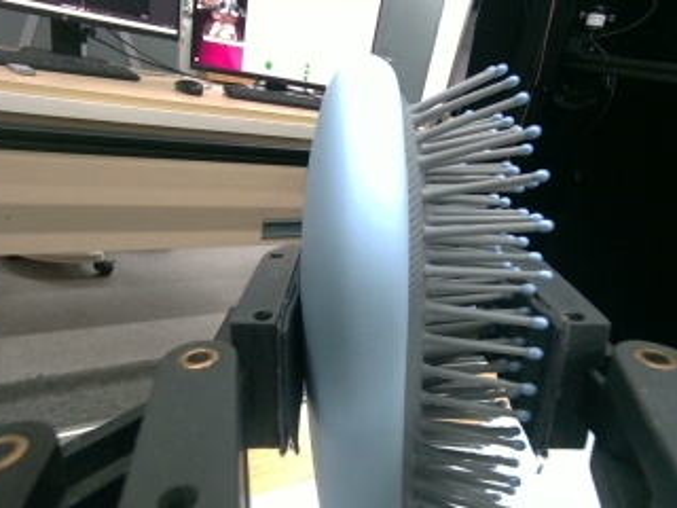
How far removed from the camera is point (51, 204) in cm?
114.2

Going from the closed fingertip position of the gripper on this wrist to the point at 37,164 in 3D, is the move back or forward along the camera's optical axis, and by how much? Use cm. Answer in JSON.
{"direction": "forward", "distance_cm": 96.7}

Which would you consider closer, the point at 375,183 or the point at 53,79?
the point at 375,183

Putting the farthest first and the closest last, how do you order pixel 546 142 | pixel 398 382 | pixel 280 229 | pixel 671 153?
1. pixel 280 229
2. pixel 546 142
3. pixel 671 153
4. pixel 398 382

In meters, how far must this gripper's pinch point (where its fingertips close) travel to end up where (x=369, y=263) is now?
0.044

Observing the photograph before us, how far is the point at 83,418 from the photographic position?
1147mm

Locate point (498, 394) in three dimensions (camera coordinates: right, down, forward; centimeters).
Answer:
(2.9, 2.5, 8.2)

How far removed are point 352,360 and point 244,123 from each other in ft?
3.946

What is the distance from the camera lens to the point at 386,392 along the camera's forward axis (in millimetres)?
71

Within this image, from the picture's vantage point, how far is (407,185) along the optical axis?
75 mm

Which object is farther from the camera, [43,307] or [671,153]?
[43,307]

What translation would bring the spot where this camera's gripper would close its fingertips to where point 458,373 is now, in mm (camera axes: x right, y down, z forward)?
(9, 14, -32)

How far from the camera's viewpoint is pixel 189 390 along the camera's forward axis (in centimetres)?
6.3

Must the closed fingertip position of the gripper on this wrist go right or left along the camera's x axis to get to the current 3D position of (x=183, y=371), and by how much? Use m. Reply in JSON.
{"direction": "left", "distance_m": 0.035}

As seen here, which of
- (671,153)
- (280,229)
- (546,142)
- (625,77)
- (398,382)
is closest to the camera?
(398,382)

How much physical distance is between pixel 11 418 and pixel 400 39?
189.41 inches

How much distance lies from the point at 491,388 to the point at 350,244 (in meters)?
0.038

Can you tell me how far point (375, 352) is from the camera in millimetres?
71

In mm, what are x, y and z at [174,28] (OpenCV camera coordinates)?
(-505, -695, 1420)

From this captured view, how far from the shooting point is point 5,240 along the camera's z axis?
1136 mm

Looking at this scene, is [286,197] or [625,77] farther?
[286,197]

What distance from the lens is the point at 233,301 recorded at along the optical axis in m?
1.728

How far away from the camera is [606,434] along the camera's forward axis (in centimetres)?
7.1

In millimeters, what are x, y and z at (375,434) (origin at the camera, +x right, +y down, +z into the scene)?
(6, 28, 72)

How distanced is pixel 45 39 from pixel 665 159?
1839mm

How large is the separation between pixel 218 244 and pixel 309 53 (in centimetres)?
71.6
